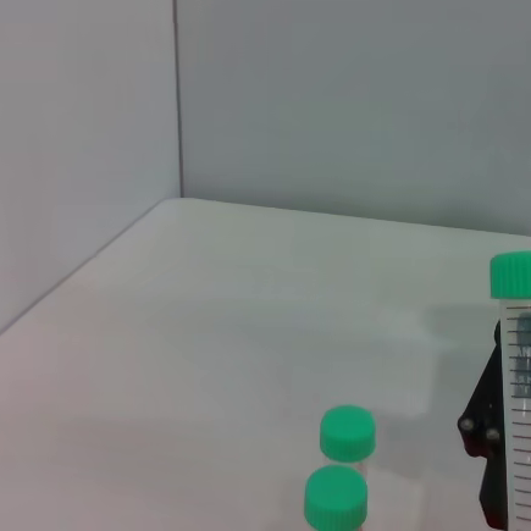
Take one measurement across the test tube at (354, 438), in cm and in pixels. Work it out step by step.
Physical span: about 2.0 cm
Edge pixels: (321, 427), (374, 445)
Span in pixels = sqrt((374 - 321)^2 + (445 - 427)^2) = 56 px
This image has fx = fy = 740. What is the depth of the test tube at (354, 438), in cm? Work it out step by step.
Depth = focal length * physical span / span in pixels = 740 * 2.0 / 56 = 26.4 cm
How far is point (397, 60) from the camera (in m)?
0.706
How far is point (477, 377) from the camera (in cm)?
51.9
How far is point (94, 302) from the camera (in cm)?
57.2
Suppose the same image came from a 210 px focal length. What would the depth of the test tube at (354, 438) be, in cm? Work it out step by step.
Depth = focal length * physical span / span in pixels = 210 * 2.0 / 56 = 7.5 cm
